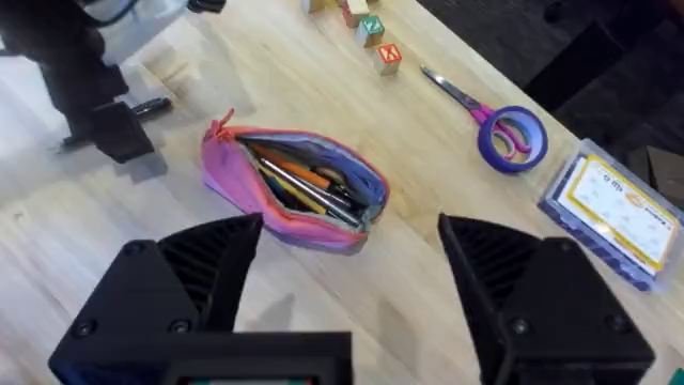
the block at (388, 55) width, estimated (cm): 4
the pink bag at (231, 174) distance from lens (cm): 44
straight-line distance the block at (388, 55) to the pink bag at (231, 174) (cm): 29
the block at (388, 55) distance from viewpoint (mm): 570
